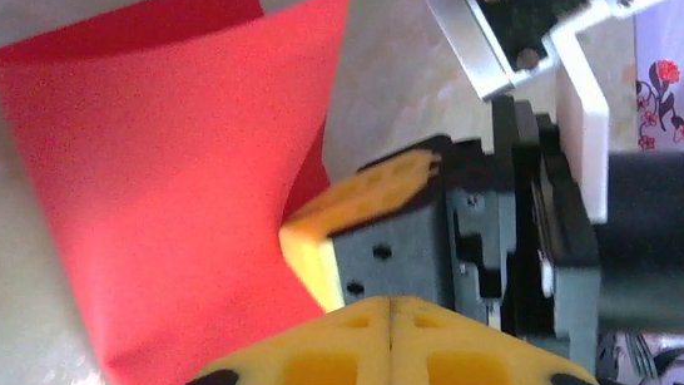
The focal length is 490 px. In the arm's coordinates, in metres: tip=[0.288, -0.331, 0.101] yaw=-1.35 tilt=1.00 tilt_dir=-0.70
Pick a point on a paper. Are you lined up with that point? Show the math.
Paper: at (160, 200)
Spot straight below the gripper: (172, 236)
Gap right in the picture ≈ -0.004 m
Gap up in the picture ≈ 0.011 m
Picture right, in the arm's axes = (cos(yaw), sin(yaw)) = (cos(-1.35), sin(-1.35)) = (0.219, -0.976)
Picture up, in the arm's axes = (-sin(yaw), cos(yaw)) = (0.976, 0.219)
Move = gap right × picture right + gap up × picture up = -0.004 × (0.219, -0.976) + 0.011 × (0.976, 0.219) = (0.010, 0.006) m
New position = tip + move = (0.288, -0.331) + (0.010, 0.006) = (0.298, -0.325) m
Length of the move = √(0.010² + 0.006²) = 0.012 m
Lined up (within 0.02 m)? 0.012 < 0.02, so yes
